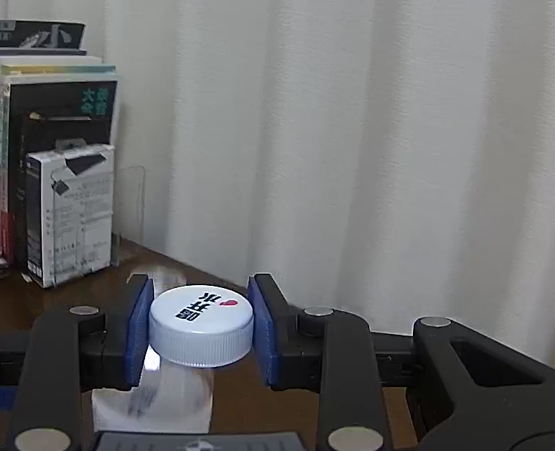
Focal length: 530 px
Prompt: Tell me the distance between the camera and the spot at x=356, y=256.
a: 2304 mm
b: 619 mm
c: 1194 mm
d: 321 mm
Response: b

Prompt: Which has the larger depth value, the spot at x=167, y=245 or the white cap near x=199, y=331?
a: the white cap near x=199, y=331
b: the spot at x=167, y=245
Response: b

Prompt: What distance is there between the spot at x=518, y=397 and the white cap near x=199, y=331?
a: 103 mm
b: 68 mm
Response: b

Prompt: Compare the depth of the spot at x=156, y=192 and the spot at x=365, y=175. Which is farther?
a: the spot at x=156, y=192
b: the spot at x=365, y=175
Response: a

Prompt: Need depth of the spot at x=518, y=397 from the camera.
a: 47 mm
b: 152 mm
c: 103 mm
d: 70 mm
Response: d

Prompt: How far does the camera sit from the spot at x=52, y=197?
a: 1092 mm
b: 533 mm
Response: b

Prompt: Say the depth of the spot at x=237, y=31.
a: 352 mm
b: 613 mm
c: 203 mm
d: 117 mm
Response: b

Prompt: The spot at x=237, y=31 to the spot at x=365, y=175, how far?
a: 155 mm
b: 227 mm
Response: b

